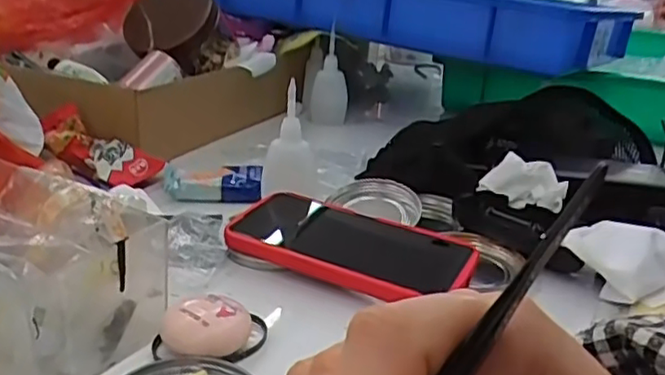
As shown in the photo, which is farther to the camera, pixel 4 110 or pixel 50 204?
pixel 4 110

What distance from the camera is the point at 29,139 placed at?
47.7cm

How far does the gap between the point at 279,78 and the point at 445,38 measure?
198 mm

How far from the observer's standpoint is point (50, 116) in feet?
2.021

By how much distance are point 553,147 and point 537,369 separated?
50.1 centimetres

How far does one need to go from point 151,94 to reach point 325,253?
0.228 m

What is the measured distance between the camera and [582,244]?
447mm

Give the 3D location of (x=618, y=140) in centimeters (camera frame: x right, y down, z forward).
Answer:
(27.9, -4.6, 63.6)

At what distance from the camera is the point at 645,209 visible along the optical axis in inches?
20.17

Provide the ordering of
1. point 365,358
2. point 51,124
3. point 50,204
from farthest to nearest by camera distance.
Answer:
point 51,124 → point 50,204 → point 365,358

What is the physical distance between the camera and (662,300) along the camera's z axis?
431 mm

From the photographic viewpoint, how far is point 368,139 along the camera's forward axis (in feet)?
2.612

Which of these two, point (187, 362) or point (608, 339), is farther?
point (187, 362)

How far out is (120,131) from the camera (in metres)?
0.607

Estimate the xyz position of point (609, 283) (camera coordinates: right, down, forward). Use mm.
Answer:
(186, 64, 438)

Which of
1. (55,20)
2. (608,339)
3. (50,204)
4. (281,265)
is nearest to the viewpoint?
(608,339)

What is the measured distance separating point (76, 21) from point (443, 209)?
46.9 centimetres

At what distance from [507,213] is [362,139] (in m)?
0.302

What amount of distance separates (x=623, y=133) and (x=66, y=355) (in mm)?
542

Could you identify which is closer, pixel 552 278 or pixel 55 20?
pixel 552 278

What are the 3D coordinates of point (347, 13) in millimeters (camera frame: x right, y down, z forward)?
(18, -203, 759)

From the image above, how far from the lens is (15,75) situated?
613 millimetres

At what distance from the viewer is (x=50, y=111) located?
620 millimetres
